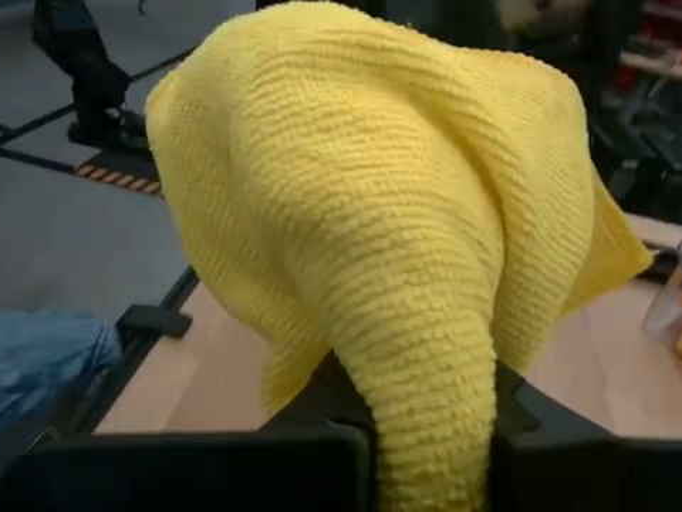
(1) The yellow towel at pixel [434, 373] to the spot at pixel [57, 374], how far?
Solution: Somewhere around 71.9 cm.
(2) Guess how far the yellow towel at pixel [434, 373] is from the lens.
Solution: I'd say 6.6 cm.
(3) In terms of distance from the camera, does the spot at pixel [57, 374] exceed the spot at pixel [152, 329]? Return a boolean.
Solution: True
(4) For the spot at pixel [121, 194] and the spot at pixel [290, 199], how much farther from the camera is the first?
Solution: by 196.7 cm
